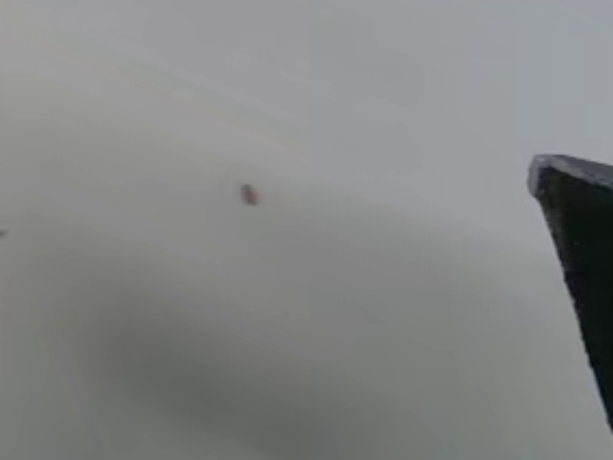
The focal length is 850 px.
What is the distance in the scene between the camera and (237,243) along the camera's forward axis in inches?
6.35

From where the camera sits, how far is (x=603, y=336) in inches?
3.71

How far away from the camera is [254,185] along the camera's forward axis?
0.17 meters

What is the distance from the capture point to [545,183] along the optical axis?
0.347 feet
